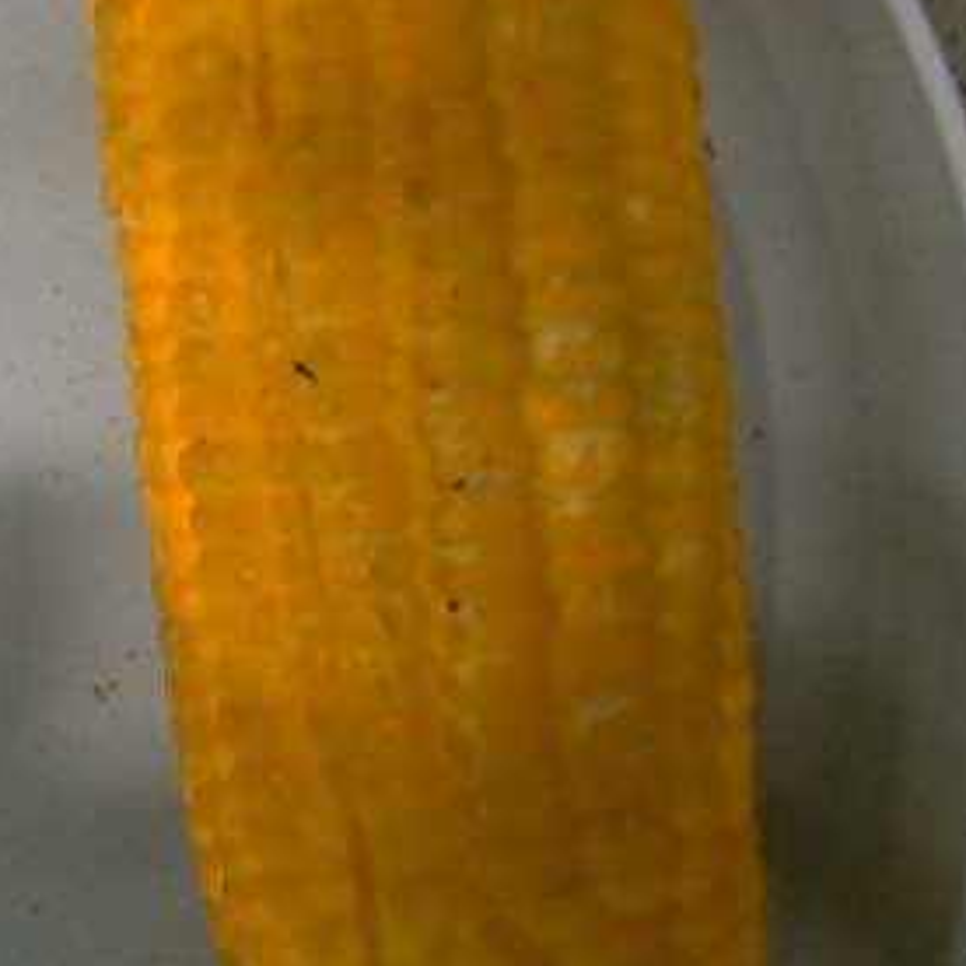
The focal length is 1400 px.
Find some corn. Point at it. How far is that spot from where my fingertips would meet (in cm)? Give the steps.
Where the fingertips would meet: at (485, 635), depth: about 10.0 cm
Corn: at (411, 180), depth: about 9.0 cm
Forward = object depth - fingertip depth = 9.0 - 10.0 = -1.0 cm
Right of the fingertips: about -0.6 cm
Down from the fingertips: about -3.2 cm
Total distance = sqrt(forward^2 + right^2 + down^2) = sqrt((-1.0)^2 + (-0.6)^2 + (-3.2)^2) = 3.4 cm
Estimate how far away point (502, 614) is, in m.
0.09
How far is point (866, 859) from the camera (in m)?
0.12
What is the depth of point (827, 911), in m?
0.12
